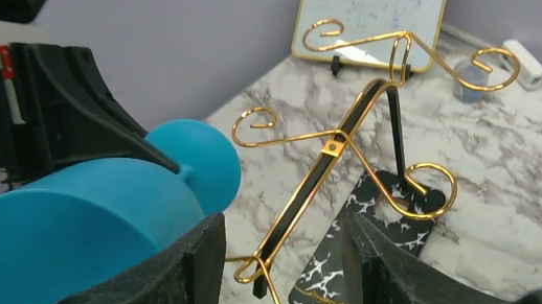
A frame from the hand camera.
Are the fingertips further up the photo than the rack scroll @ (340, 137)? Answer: No.
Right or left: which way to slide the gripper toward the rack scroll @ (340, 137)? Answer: Pretty sure it's right.
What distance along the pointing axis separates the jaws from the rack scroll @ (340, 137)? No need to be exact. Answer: Looks like 0.20 m.
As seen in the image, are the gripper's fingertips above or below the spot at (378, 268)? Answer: The gripper's fingertips appear above the spot at (378, 268) in the image.
